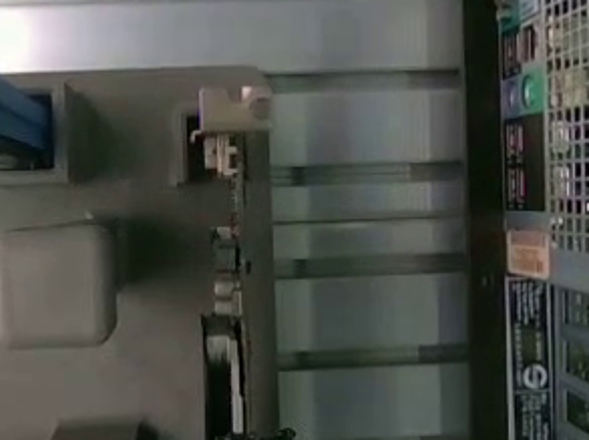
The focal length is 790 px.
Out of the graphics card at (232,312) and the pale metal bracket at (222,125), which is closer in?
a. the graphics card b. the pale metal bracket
b. the pale metal bracket
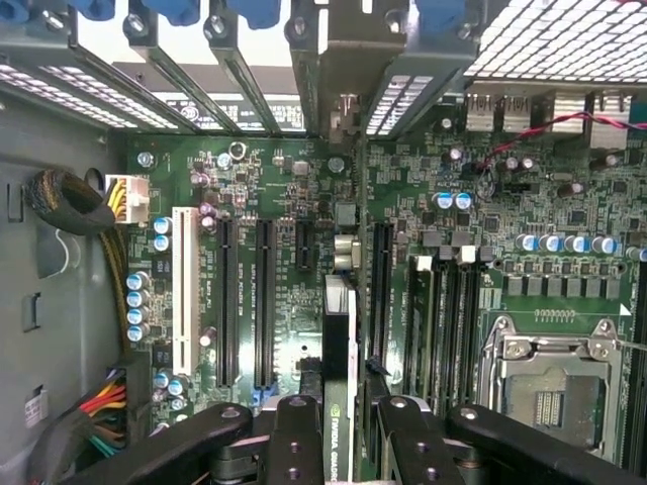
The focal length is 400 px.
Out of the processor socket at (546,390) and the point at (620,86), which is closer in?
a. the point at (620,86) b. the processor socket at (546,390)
a. the point at (620,86)
